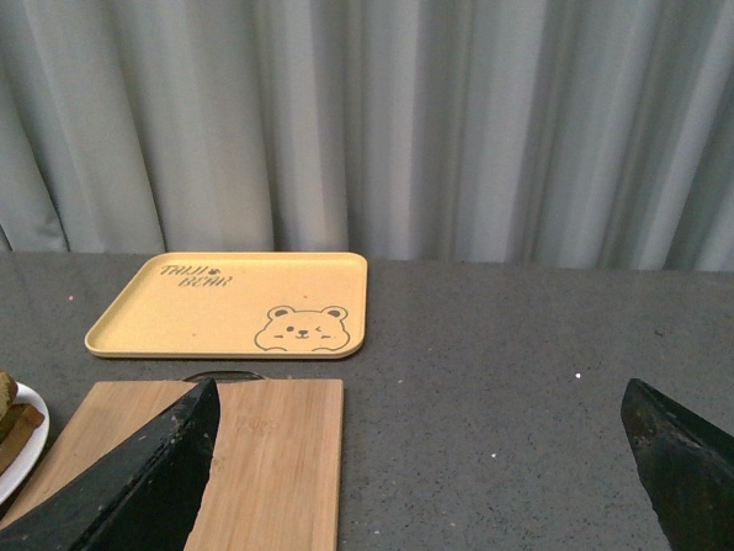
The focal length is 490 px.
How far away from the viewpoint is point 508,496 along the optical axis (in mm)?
378

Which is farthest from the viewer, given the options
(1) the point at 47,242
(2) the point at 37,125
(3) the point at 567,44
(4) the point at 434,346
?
(1) the point at 47,242

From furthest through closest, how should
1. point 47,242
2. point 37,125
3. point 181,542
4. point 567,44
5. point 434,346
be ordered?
point 47,242, point 37,125, point 567,44, point 434,346, point 181,542

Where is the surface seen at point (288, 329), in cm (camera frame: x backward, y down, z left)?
(-57.0, 6.3, 9.1)

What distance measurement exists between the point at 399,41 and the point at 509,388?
42.3 centimetres

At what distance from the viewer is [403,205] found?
0.69 m

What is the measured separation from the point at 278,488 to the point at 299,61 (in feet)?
1.57

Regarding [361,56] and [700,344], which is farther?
[361,56]

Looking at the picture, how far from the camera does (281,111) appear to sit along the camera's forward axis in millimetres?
640

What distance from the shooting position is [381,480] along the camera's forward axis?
0.39 m

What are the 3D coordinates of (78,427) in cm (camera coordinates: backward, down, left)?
(-43.1, 13.4, 25.6)

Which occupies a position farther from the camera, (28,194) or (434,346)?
(28,194)

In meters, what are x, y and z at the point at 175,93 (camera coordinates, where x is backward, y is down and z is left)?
(-0.614, -0.228, 0.240)

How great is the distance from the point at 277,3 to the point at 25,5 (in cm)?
28.1

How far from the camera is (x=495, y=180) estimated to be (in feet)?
2.20

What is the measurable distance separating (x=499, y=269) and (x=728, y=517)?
648mm

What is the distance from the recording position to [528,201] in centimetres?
69.5

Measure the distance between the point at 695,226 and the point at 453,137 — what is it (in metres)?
0.37

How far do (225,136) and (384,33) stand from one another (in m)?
0.24

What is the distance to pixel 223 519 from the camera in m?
0.35

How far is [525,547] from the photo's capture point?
342 millimetres

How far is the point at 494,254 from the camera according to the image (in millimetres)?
723
